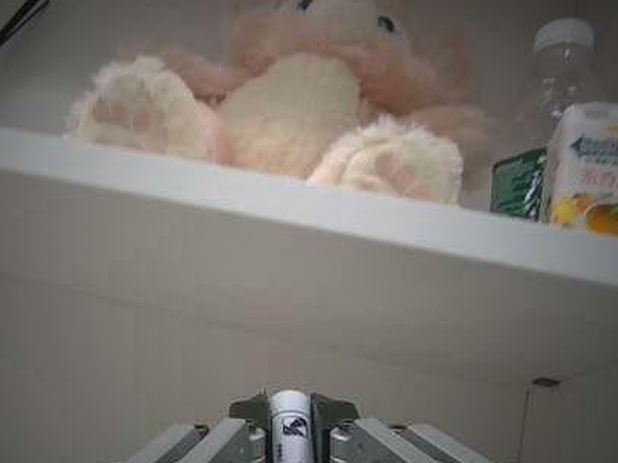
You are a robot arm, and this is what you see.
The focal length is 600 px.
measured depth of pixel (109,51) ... 50.2 centimetres
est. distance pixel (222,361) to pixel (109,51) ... 28.1 centimetres
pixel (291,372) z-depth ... 41.1 centimetres
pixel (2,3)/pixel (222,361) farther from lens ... pixel (2,3)
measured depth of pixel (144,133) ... 26.3 centimetres
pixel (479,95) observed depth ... 47.2 centimetres
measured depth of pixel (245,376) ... 41.1 centimetres
